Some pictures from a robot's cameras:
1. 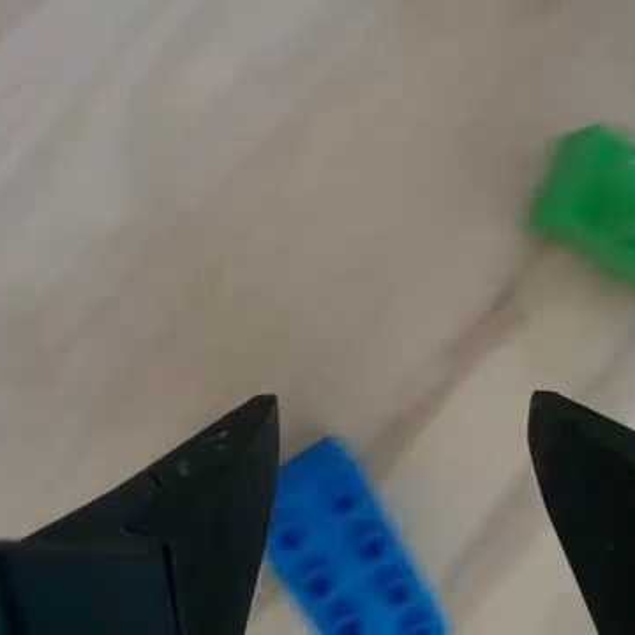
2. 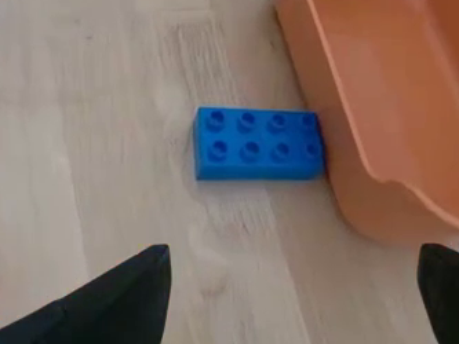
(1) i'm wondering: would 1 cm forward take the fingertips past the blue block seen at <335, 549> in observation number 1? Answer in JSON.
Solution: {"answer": false}
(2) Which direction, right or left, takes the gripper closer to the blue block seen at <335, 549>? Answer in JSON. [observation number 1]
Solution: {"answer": "left"}
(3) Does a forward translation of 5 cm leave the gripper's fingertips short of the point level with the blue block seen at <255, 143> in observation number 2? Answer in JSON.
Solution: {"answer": true}
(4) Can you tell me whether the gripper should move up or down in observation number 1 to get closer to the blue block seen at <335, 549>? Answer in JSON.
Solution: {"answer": "down"}
